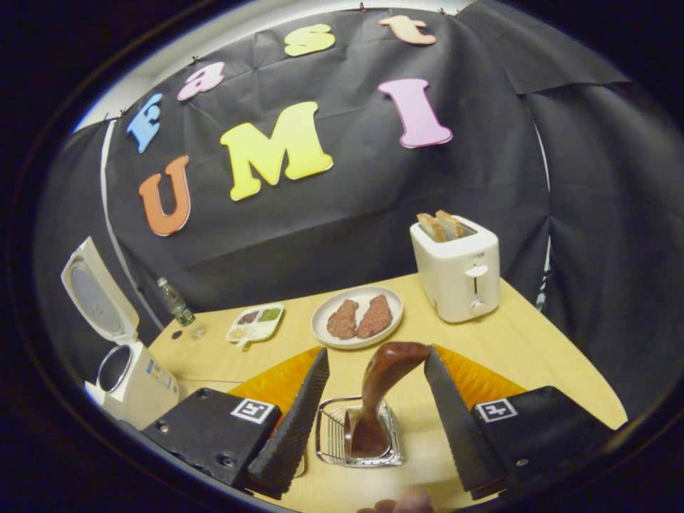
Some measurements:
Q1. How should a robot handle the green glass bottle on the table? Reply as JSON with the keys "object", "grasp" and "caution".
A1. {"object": "green glass bottle", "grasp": "close gently around the middle of the body and keep it upright", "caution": "avoid squeezing hard or knocking it over, as it may break or spill"}

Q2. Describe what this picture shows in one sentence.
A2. A fisheye view shows a two-fingered gripper over a light wooden table with a plate of meat, a toaster holding bread, a divided dish, a bottle and an open white cooker, in front of a black cloth backdrop with colourful letters.

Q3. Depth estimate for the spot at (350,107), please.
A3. 23.4 in

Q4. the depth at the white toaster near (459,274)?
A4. 12.5 in

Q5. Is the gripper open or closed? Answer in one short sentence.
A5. The gripper is open, with a clear gap between its fingers.

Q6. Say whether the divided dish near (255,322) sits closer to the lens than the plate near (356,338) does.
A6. nope

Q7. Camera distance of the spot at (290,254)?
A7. 29.0 in

